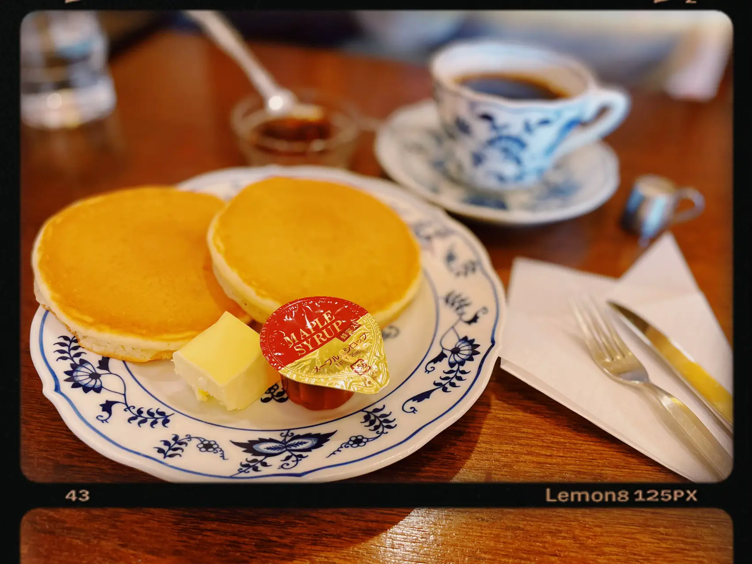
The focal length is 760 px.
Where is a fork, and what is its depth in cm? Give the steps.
Position in the image: (639, 377)
Edge pixels: (570, 304), (729, 472)
Apparent size = √((729 - 570)² + (472 - 304)²) = 231 px
Actual size ≈ 10.7 cm
Distance = focal length · actual size / apparent size = 760 · 10.7 / 231 = 35.2 cm
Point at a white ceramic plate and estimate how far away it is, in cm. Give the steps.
Position in the image: (279, 425)
Edge pixels: (72, 429), (501, 320)
Apparent size = √((501 - 72)² + (429 - 320)²) = 443 px
Actual size ≈ 19.2 cm
Distance = focal length · actual size / apparent size = 760 · 19.2 / 443 = 32.9 cm
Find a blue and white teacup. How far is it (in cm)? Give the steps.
Position in the image: (517, 124)
Edge pixels: (438, 113), (628, 109)
Apparent size = √((628 - 438)² + (113 - 109)²) = 190 px
Actual size ≈ 11.4 cm
Distance = focal length · actual size / apparent size = 760 · 11.4 / 190 = 45.6 cm
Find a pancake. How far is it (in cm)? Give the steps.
Position in the image: (131, 271)
Edge pixels: (32, 263), (215, 278)
Apparent size = √((215 - 32)² + (278 - 263)²) = 184 px
Actual size ≈ 8.6 cm
Distance = focal length · actual size / apparent size = 760 · 8.6 / 184 = 35.5 cm
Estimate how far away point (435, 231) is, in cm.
42.6
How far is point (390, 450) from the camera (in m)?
0.308
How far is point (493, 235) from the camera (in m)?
0.456
